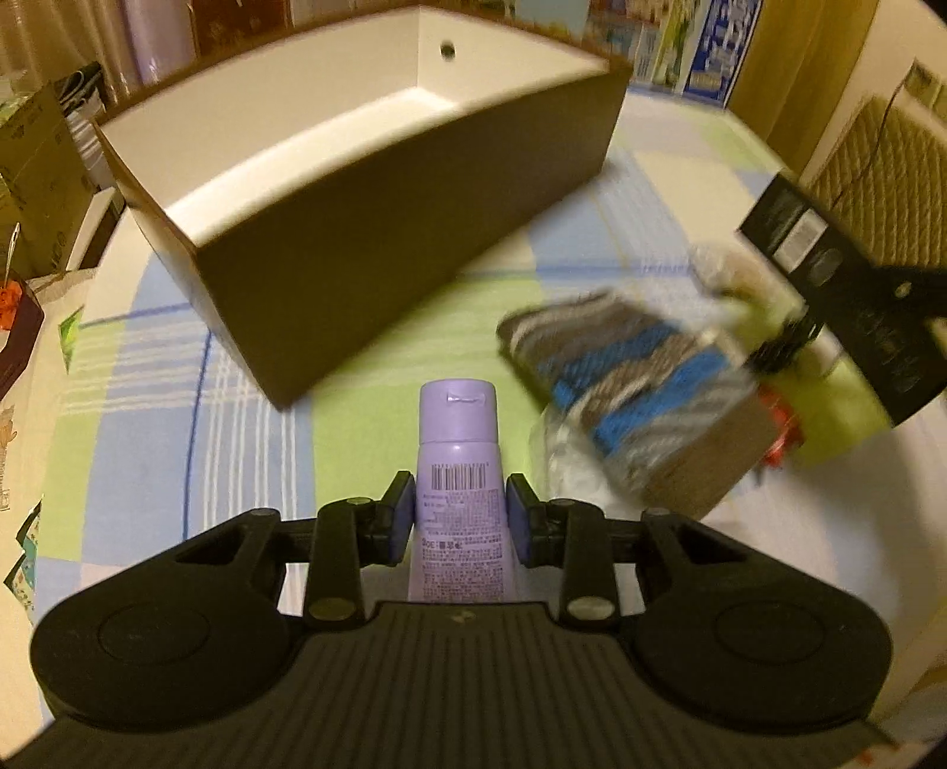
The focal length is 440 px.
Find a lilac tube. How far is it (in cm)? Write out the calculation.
Position in the image: (461, 556)
Opposite edges: (416, 490), (503, 490)
Apparent span = 503 − 416 = 87 px
Physical span ≈ 2.7 cm
Distance from the camera = focal length × physical span ÷ apparent span = 440 × 2.7 ÷ 87 = 13.7 cm
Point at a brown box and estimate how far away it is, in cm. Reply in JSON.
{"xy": [311, 180], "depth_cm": 14.0}
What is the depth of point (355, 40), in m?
0.325
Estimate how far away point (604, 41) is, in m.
0.441
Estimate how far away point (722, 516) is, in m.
0.205
